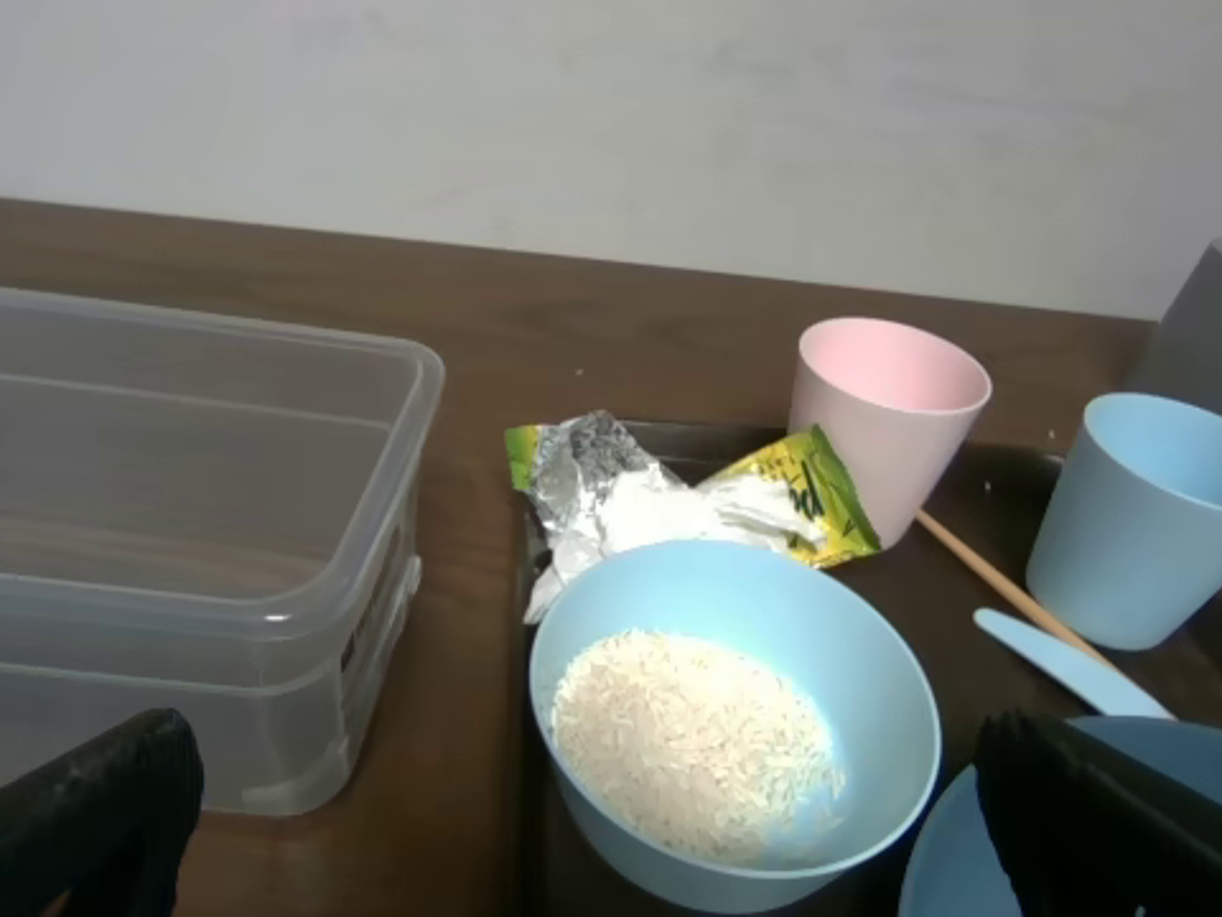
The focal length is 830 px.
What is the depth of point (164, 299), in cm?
49.7
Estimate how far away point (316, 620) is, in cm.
19.2
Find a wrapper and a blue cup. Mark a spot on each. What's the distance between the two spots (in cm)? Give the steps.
Wrapper: pixel (793, 492), depth ≈ 33.6 cm
Blue cup: pixel (1162, 513), depth ≈ 28.5 cm
Offset in the image plane ≈ 11.7 cm
Depth offset = 33.6 − 28.5 = 5.1 cm
Distance = √(offset in the image plane² + depth offset²) = √(11.7² + 5.1²) = 12.8 cm
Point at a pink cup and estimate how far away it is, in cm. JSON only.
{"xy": [887, 421], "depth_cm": 31.1}
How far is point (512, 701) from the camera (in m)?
0.286
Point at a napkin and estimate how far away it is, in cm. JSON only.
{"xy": [640, 513], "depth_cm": 32.3}
